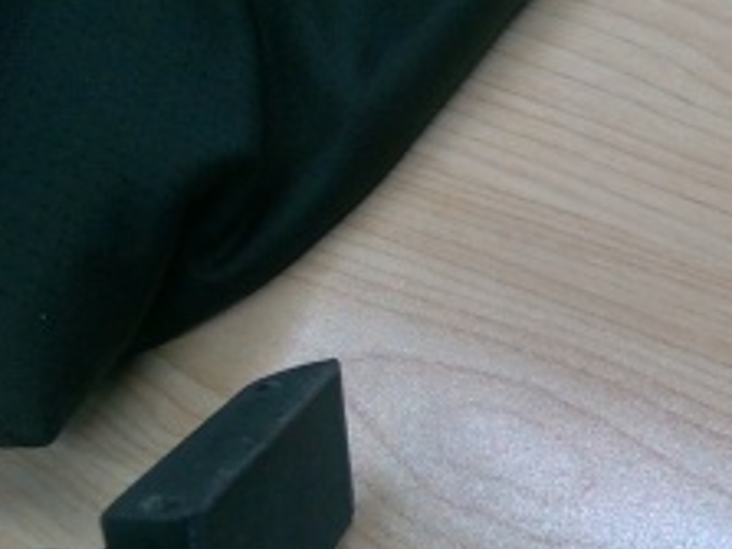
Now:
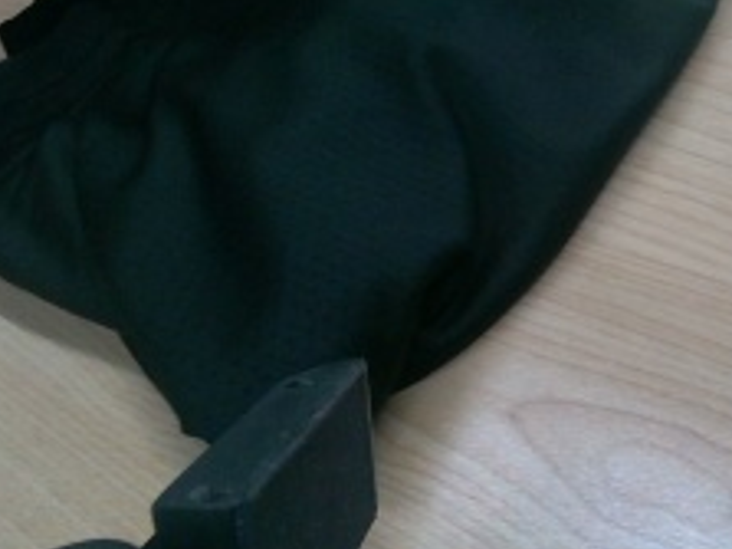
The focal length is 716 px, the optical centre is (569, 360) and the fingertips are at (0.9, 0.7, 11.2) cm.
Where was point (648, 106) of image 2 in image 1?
[501, 17]
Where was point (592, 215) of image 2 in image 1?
[435, 140]
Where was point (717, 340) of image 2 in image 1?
[578, 285]
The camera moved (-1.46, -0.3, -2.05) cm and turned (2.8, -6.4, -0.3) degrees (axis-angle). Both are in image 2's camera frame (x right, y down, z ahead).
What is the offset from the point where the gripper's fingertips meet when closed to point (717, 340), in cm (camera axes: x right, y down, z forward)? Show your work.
In image 1: (578, 285)
Lens distortion: small
With the camera's turn undone = (578, 285) rotated by (-2.8, 6.4, 0.3) degrees = (659, 320)
Parallax in x = 659 - 717 = -58 px
Pixels from centre = 659 - 569 = 90 px
Depth = (focal length * move right - pixels from centre * move ahead) / parallax = (716 * (-1.46) - 90 * (-2.05)) / (-58) = (-1045.36 - (-184.5)) / (-58) = -860.86 / (-58) = 14.8 cm
Right of the camera = (x - centre x) * depth / focal length = (717 - 569) * 14.8 / 716 = 3.1 cm
Down from the camera = (y - centre y) * depth / focal length = (340 - 360) * 14.8 / 716 = -0.4 cm
Offset = (right, down, depth) - fingertips = (3.1, -0.4, 14.8) - (0.9, 0.7, 11.2) = (2.2, -1.1, 3.6) cm
Would the fingertips close on that exact spot? no
